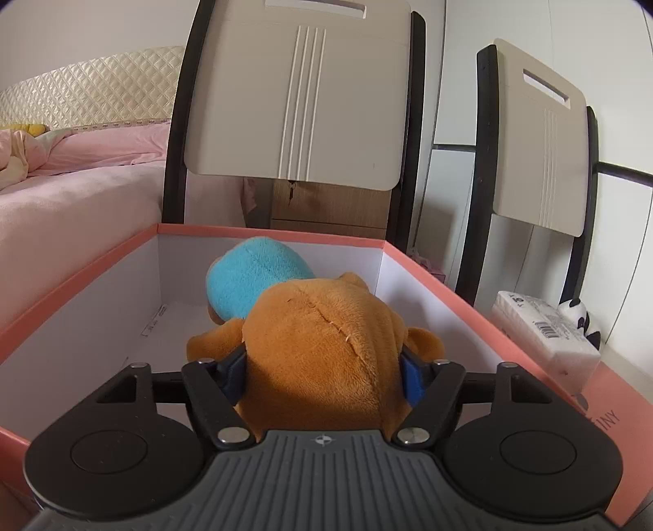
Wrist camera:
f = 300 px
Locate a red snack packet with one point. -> There isn't a red snack packet in this view.
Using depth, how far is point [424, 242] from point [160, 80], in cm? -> 132.3 centimetres
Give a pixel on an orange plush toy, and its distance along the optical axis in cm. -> [322, 351], 11.0 centimetres
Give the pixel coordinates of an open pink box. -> [77, 278]
